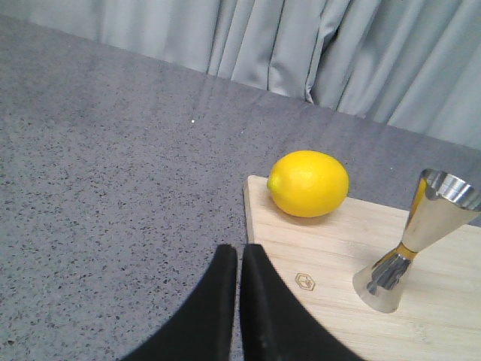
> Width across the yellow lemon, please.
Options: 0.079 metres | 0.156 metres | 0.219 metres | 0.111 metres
0.079 metres
